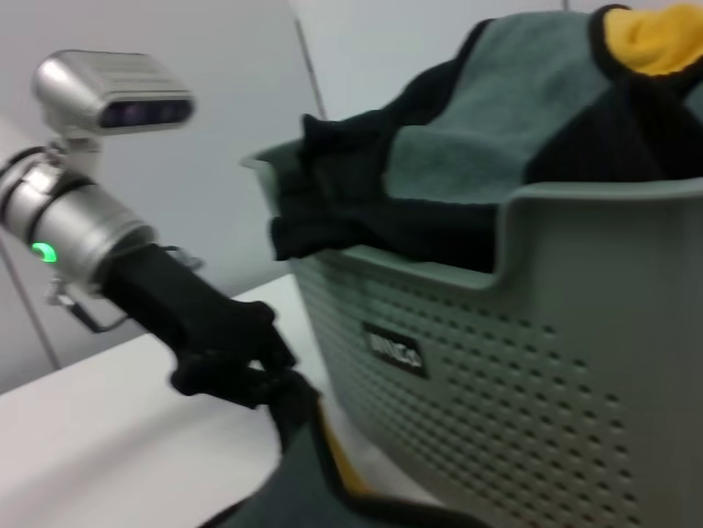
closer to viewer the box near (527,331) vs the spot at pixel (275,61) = the box near (527,331)
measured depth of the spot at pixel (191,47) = 0.774m
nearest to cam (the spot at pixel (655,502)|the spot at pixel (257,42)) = the spot at pixel (655,502)
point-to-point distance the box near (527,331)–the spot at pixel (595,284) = 0.041m
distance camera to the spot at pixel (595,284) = 0.209m
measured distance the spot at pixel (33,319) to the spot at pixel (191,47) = 0.357m
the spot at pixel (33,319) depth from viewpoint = 0.754m
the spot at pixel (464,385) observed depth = 0.296m
